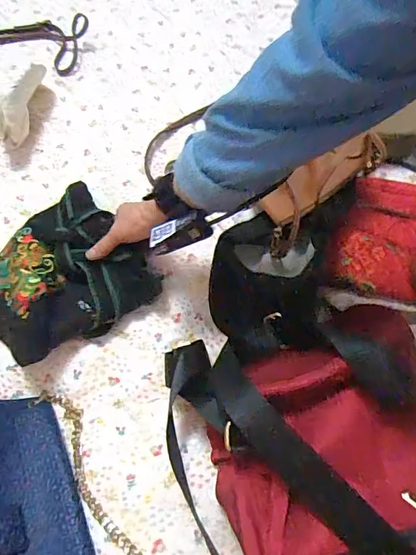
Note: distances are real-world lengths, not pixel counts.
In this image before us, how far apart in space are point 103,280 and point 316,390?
30.5cm

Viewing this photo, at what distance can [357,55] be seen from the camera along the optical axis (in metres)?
0.27

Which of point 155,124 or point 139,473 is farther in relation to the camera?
point 155,124

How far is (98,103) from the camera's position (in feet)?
2.38

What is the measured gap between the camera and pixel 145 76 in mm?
749

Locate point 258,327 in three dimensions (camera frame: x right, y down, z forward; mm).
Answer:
(66, 65, 608)

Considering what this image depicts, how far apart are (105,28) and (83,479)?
776 millimetres

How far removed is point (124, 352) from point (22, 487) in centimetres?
18.7

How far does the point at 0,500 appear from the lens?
461 mm

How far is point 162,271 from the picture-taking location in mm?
617

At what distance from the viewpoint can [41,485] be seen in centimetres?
48.8

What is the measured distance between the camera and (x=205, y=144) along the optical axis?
394mm

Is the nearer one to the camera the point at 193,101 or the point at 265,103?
the point at 265,103

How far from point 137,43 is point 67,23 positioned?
0.15 m

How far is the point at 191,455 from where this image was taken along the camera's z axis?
513 millimetres

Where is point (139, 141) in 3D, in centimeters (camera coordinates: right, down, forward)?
(-11.9, -23.8, 70.2)

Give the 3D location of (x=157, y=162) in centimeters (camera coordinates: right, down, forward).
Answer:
(-8.8, -19.8, 69.5)

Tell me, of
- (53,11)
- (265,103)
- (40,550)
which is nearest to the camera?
(265,103)

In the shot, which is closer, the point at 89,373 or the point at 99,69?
the point at 89,373

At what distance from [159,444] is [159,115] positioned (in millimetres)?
520

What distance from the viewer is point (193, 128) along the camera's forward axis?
0.71 m

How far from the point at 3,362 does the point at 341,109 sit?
0.51 metres

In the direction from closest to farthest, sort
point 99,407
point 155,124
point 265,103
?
point 265,103, point 99,407, point 155,124
